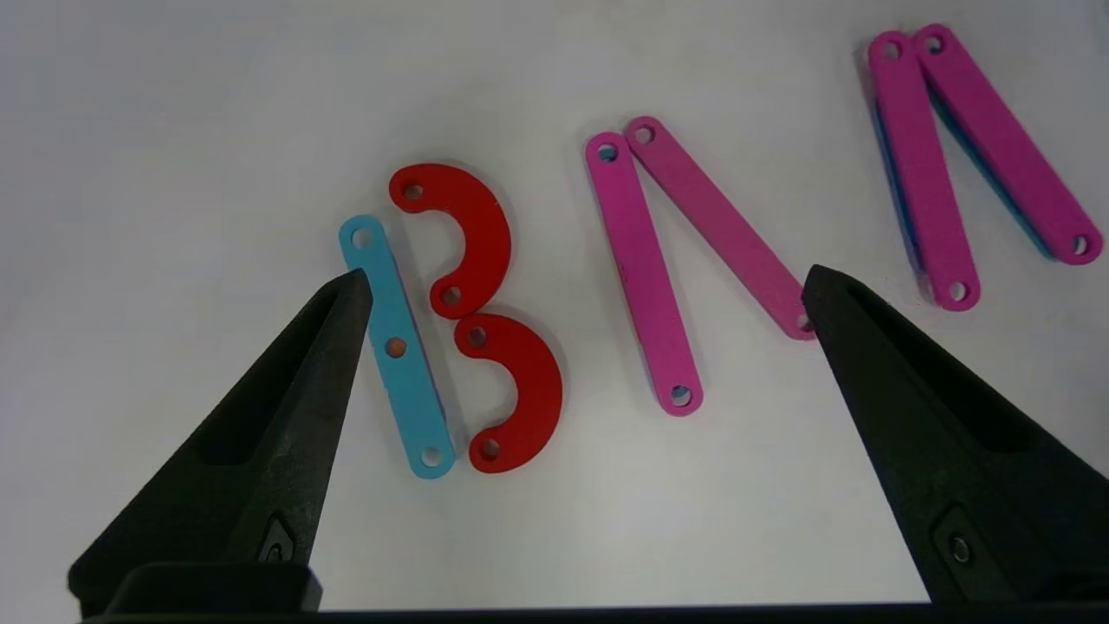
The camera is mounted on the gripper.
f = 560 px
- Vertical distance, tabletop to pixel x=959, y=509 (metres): 0.184
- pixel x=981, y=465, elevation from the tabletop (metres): 0.188
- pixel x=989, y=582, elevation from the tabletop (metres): 0.188
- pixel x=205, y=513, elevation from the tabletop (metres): 0.193
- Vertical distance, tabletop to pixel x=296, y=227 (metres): 0.000
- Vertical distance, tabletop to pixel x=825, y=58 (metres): 0.000
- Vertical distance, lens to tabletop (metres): 0.260
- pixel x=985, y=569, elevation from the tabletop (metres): 0.188
